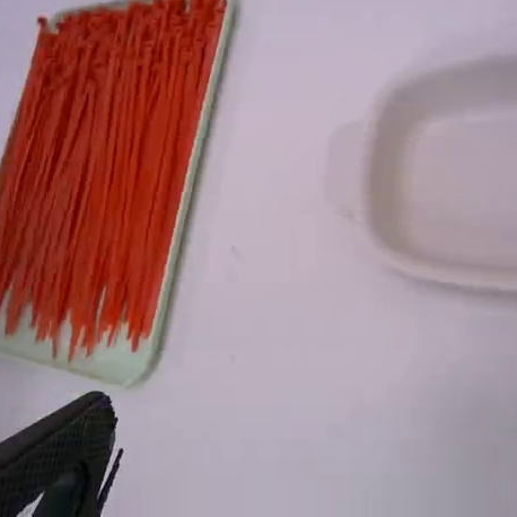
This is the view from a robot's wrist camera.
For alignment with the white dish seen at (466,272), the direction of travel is right.
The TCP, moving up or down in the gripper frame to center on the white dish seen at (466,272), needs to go 4 centimetres down.
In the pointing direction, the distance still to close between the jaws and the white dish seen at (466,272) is 14 centimetres.
